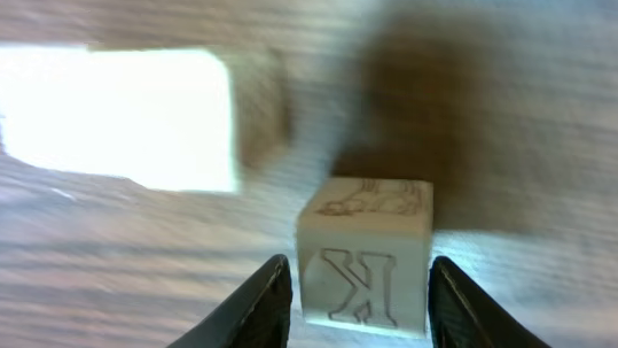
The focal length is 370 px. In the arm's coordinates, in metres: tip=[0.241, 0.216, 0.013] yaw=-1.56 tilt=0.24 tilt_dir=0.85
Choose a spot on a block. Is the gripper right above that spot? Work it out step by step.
Block: at (365, 221)
Going straight down, the gripper lands at: (357, 276)
Offset right in the picture ≈ 0.003 m
Offset up in the picture ≈ 0.019 m
Picture right, in the arm's axes = (cos(yaw), sin(yaw)) = (cos(-1.56), sin(-1.56)) = (0.011, -1.000)
Picture up, in the arm's axes = (-sin(yaw), cos(yaw)) = (1.000, 0.011)
Move = offset right × picture right + offset up × picture up = 0.003 × (0.011, -1.000) + 0.019 × (1.000, 0.011) = (0.019, -0.003) m
Target = tip + move = (0.241, 0.216) + (0.019, -0.003) = (0.260, 0.213) m
Distance to move = √(0.019² + (-0.003)²) = 0.019 m
Lined up (within 0.02 m)? 0.019 < 0.02, so yes
